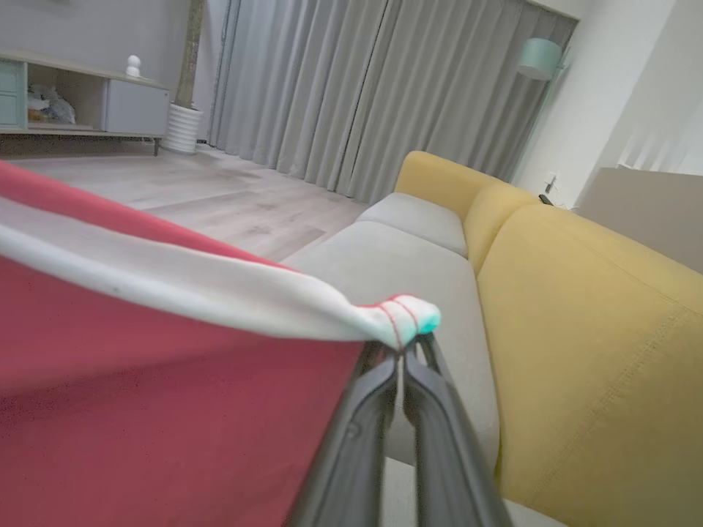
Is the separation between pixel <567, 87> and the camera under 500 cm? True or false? true
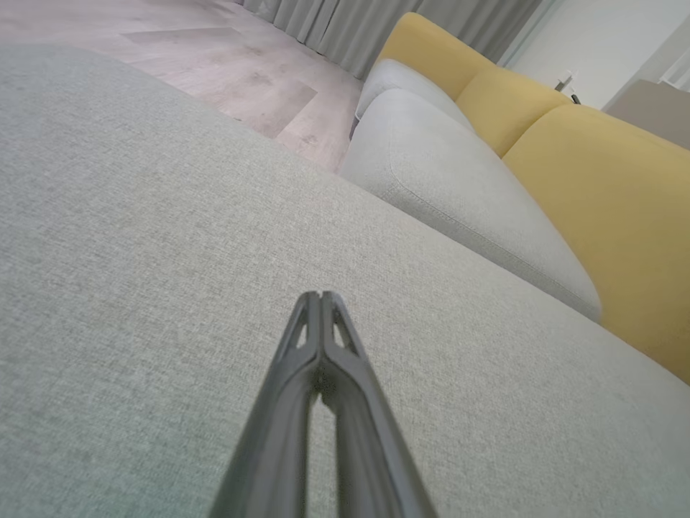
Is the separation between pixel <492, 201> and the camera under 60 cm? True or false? false
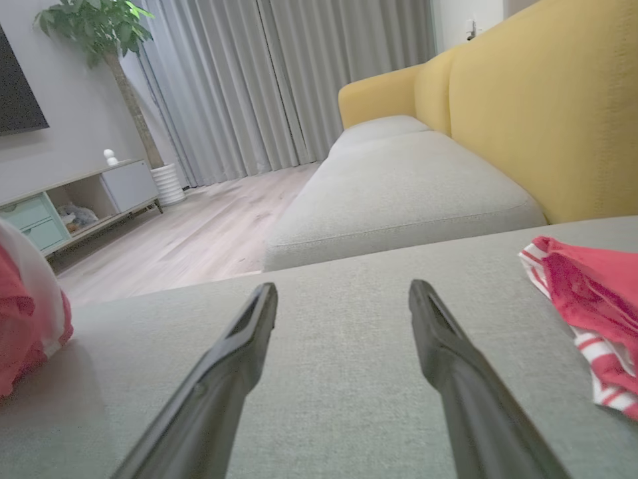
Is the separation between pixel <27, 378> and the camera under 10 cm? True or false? false
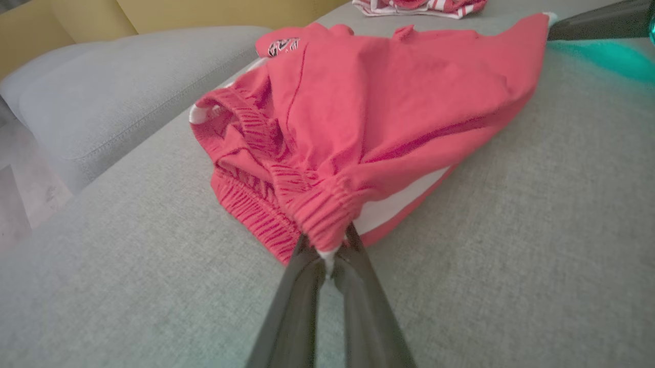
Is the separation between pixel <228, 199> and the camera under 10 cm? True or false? false
